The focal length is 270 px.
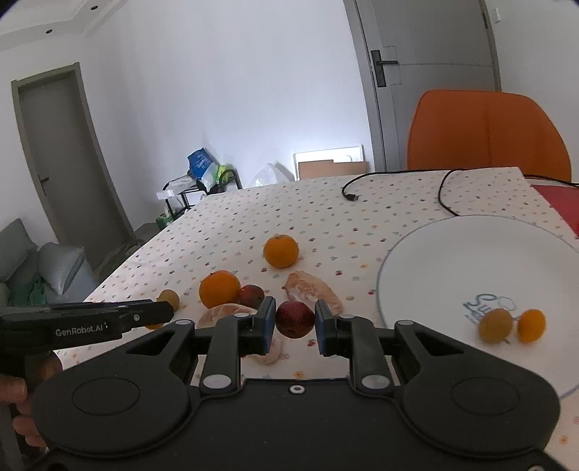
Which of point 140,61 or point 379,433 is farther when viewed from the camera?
point 140,61

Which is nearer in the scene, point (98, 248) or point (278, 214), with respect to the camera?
point (278, 214)

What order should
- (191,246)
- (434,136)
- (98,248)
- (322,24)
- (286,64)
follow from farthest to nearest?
(98,248), (286,64), (322,24), (434,136), (191,246)

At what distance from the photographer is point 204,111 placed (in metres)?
1.773

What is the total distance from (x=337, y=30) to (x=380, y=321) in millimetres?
1684

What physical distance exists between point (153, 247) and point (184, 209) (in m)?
1.900

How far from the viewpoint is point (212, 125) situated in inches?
71.55

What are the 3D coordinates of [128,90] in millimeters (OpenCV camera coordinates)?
(-1511, -1327, 1799)

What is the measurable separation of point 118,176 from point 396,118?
2.483 meters

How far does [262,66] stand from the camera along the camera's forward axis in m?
1.495

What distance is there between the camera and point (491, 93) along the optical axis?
514 millimetres

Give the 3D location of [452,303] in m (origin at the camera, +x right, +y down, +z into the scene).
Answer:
(0.129, 0.053, 0.195)

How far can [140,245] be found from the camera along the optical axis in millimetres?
2285

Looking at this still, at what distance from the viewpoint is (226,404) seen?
0.160 ft

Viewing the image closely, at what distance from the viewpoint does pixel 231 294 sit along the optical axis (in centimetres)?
25.2

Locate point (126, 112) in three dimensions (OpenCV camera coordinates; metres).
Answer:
(-1.575, -1.163, 1.925)

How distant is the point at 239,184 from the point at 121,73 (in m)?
1.617

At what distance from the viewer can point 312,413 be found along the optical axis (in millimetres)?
47

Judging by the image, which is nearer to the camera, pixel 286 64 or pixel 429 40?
pixel 429 40

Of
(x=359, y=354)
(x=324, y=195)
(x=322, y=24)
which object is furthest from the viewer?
(x=322, y=24)

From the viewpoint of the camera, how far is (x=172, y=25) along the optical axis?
1.416m

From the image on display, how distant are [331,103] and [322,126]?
167 millimetres

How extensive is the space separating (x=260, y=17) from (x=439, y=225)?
1.810 meters
